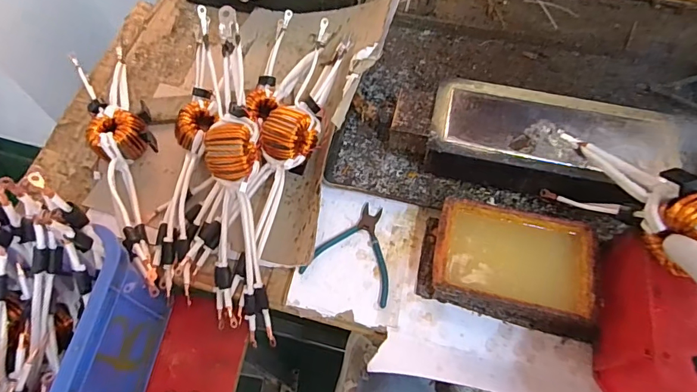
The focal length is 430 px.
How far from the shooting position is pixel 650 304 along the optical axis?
0.480m

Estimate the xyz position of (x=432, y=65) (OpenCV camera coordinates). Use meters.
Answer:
(0.155, -0.242, 0.796)

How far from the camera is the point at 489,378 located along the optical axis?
532mm

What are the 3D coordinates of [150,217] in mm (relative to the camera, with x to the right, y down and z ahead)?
(-318, 35, 687)

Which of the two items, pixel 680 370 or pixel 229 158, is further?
pixel 229 158

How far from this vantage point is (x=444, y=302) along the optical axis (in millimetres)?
592

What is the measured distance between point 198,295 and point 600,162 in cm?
59.9

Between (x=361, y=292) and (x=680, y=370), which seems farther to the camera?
(x=361, y=292)

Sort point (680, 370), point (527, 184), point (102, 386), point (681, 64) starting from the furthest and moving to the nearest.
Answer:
point (681, 64)
point (527, 184)
point (102, 386)
point (680, 370)

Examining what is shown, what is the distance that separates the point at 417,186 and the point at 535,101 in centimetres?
21.7

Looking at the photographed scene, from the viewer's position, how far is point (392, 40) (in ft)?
2.693

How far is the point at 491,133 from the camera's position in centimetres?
62.1

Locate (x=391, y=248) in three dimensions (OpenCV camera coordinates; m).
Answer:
(0.062, 0.077, 0.626)

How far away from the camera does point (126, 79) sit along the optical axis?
0.802 metres

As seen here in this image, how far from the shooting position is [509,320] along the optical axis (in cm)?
57.4

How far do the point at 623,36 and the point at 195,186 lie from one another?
33.82 inches

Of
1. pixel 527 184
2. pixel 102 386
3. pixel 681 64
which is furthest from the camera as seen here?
pixel 681 64

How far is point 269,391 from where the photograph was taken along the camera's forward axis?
3.414 feet

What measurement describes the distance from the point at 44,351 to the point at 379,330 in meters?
0.423

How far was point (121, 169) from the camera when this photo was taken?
2.262ft

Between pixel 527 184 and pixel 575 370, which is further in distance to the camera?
pixel 527 184

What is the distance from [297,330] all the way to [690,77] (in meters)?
1.023

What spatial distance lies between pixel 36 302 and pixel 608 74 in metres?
0.955
